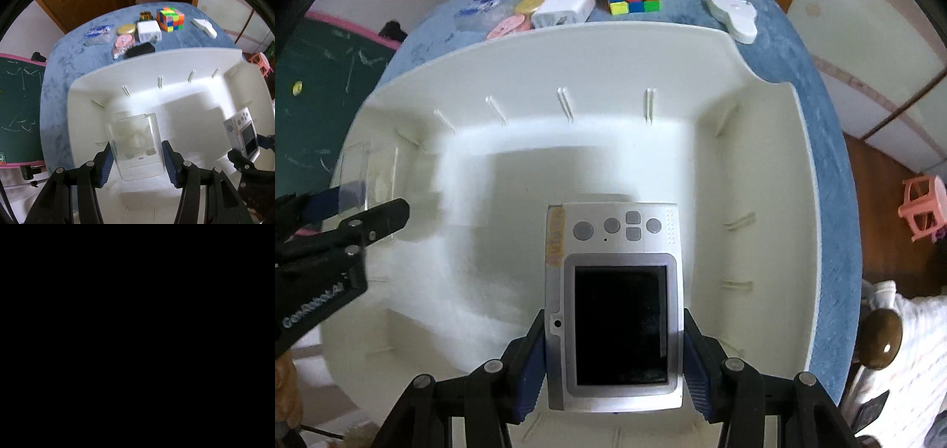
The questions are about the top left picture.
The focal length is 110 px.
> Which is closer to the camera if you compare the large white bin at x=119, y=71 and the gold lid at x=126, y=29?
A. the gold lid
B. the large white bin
B. the large white bin
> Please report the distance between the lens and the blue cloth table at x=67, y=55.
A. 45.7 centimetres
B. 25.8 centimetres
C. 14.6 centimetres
B. 25.8 centimetres
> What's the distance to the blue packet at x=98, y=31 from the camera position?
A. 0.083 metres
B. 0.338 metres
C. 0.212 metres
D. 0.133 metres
C. 0.212 metres
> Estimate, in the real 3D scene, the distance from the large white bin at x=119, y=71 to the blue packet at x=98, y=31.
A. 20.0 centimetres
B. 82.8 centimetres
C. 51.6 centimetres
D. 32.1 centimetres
A. 20.0 centimetres
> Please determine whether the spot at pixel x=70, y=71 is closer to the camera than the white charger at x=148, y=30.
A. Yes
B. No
B. No
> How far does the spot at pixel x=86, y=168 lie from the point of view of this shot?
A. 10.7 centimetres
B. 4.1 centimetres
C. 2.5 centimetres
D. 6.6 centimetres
D. 6.6 centimetres
